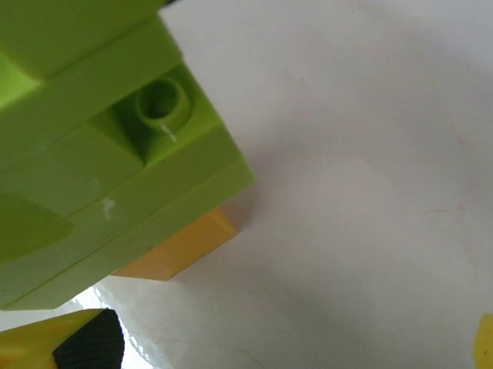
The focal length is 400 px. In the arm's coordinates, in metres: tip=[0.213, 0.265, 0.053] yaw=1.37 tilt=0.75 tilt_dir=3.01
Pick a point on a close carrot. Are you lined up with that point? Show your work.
Close carrot: pixel (177, 247)
Where the gripper would land, going straight down: (304, 323)
Gap right in the picture ~ -0.037 m
Gap up in the picture ~ 0.022 m
Picture right, in the arm's axes = (cos(yaw), sin(yaw)) = (cos(1.37), sin(1.37)) = (0.199, 0.980)
Picture up, in the arm's axes = (-sin(yaw), cos(yaw)) = (-0.980, 0.199)
Move = gap right * picture right + gap up * picture up = -0.037 * (0.199, 0.980) + 0.022 * (-0.980, 0.199) = (-0.029, -0.032) m
New position = tip + move = (0.213, 0.265) + (-0.029, -0.032) = (0.184, 0.233) m
Distance to move = sqrt((-0.029)**2 + (-0.032)**2) = 0.043 m
Lined up (within 0.02 m)? 0.043 >= 0.02, so no
